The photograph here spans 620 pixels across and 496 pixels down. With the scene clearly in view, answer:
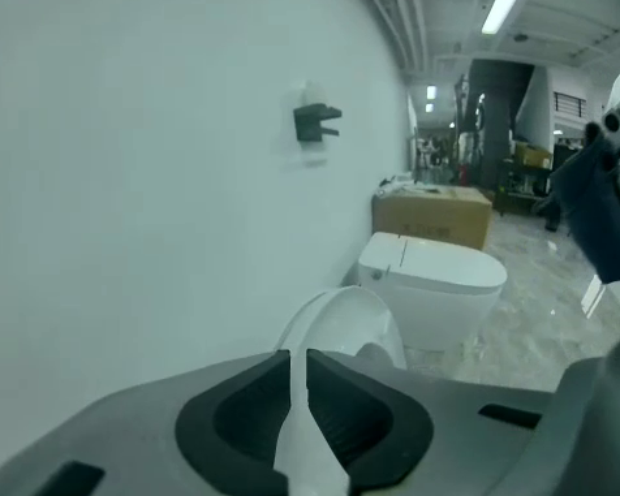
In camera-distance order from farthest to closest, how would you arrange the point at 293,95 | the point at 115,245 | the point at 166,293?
the point at 293,95
the point at 166,293
the point at 115,245

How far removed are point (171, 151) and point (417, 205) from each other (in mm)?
1372

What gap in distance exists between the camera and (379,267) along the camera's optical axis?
0.818 m

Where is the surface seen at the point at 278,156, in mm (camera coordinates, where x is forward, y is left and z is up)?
(518, 86, 256)

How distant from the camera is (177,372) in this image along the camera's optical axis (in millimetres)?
313

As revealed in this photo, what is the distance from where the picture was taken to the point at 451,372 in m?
0.766

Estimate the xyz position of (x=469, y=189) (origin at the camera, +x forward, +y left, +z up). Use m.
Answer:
(1.403, -1.352, 0.500)

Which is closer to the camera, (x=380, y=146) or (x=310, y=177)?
(x=310, y=177)

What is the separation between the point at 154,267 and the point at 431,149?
5201 mm

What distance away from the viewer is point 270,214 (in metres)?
0.518

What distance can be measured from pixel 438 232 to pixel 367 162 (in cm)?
67.4

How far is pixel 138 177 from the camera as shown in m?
0.240

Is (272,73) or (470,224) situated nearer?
(272,73)

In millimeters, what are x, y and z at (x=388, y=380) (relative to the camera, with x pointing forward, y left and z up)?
(71, -34, -55)

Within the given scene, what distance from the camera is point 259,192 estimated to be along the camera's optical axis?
47.7 centimetres

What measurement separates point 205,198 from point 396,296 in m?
0.825

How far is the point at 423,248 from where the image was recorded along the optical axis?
3.066ft

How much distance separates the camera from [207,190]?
354 mm

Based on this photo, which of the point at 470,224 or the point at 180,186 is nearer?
the point at 180,186

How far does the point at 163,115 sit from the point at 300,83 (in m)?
0.492

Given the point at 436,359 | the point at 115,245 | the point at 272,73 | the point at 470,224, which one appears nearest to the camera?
the point at 115,245

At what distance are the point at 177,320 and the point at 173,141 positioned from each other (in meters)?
0.336

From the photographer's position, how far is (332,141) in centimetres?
78.7
